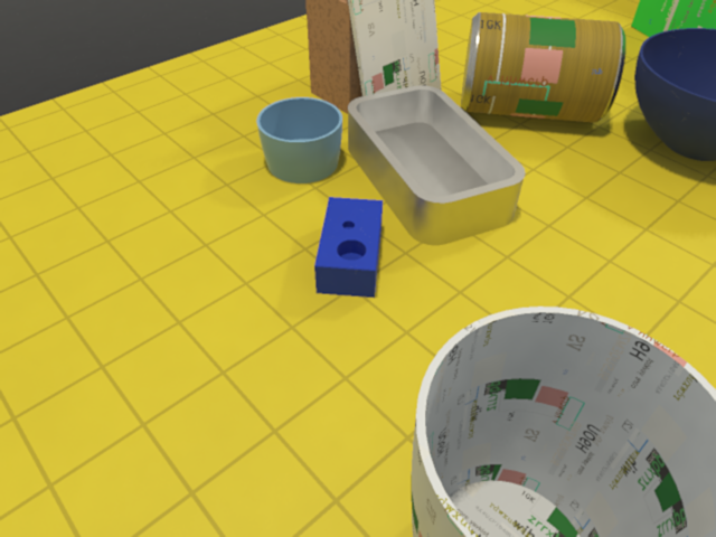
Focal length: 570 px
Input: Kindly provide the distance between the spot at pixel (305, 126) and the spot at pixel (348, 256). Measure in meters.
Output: 0.142m
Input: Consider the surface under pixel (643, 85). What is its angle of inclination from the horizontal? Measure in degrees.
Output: 78 degrees
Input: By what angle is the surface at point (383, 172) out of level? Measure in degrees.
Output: 90 degrees
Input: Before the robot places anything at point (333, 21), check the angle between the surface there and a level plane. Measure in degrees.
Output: 90 degrees
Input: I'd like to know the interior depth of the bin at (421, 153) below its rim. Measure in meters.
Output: 0.028m
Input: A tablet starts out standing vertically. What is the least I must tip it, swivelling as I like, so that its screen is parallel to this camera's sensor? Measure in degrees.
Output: 45 degrees
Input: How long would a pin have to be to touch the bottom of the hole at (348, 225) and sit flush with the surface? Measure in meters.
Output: 0.005m
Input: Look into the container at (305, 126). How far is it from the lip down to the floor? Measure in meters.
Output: 0.032m
